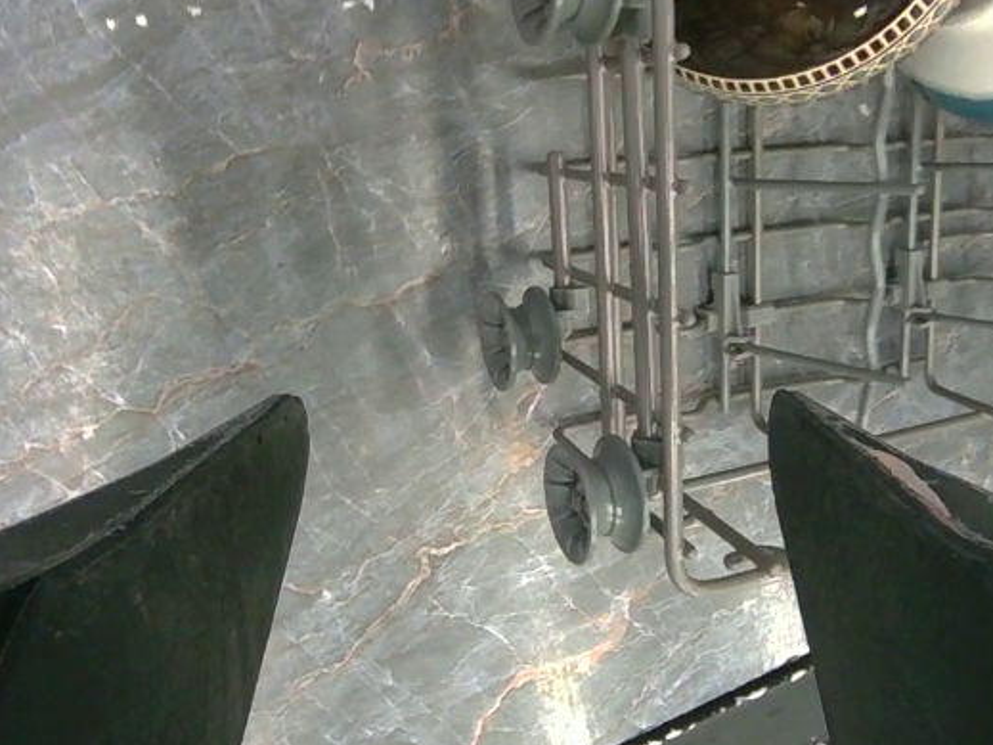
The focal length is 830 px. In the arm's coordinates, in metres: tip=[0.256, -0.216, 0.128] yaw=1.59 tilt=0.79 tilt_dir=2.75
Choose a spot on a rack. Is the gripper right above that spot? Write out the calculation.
Rack: at (664, 292)
Spot straight below the gripper: (397, 308)
Offset right in the picture ~ 0.044 m
Offset up in the picture ~ 0.015 m
Picture right, in the arm's axes = (cos(yaw), sin(yaw)) = (cos(1.59), sin(1.59)) = (-0.019, 1.000)
Picture up, in the arm's axes = (-sin(yaw), cos(yaw)) = (-1.000, -0.019)
Move = offset right * picture right + offset up * picture up = 0.044 * (-0.019, 1.000) + 0.015 * (-1.000, -0.019) = (-0.016, 0.044) m
Target = tip + move = (0.256, -0.216) + (-0.016, 0.044) = (0.240, -0.172) m
Distance to move = sqrt((-0.016)**2 + 0.044**2) = 0.047 m
Lined up (within 0.02 m)? 0.047 >= 0.02, so no
